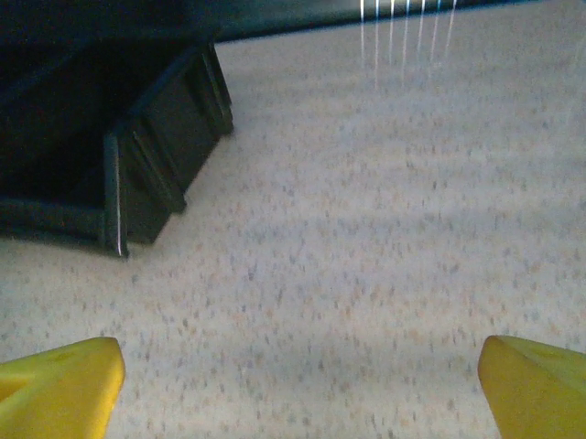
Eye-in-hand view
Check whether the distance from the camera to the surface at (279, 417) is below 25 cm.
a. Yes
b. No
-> a.
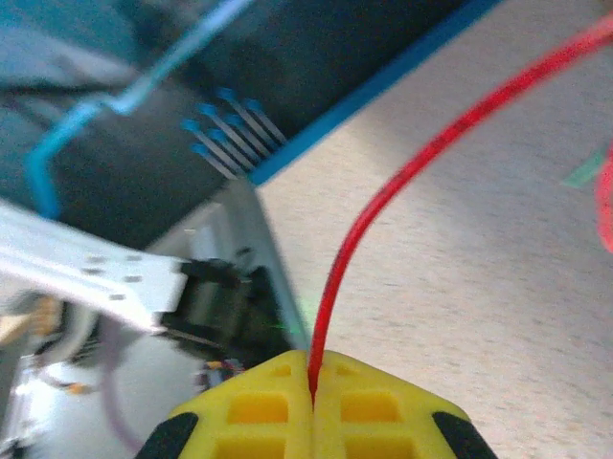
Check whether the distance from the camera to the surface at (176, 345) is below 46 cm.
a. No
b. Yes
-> b.
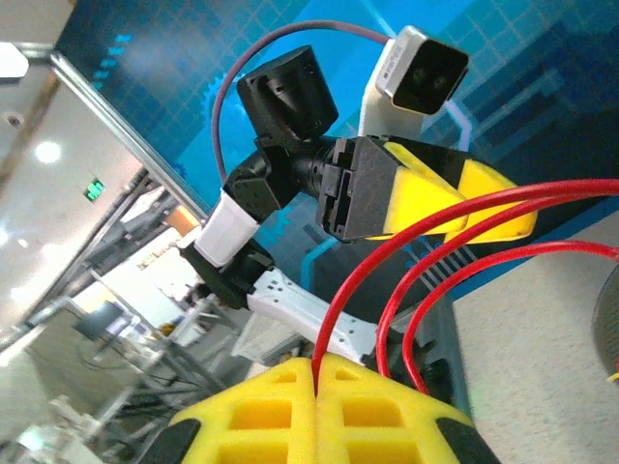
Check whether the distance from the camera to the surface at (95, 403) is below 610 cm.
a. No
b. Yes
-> b.
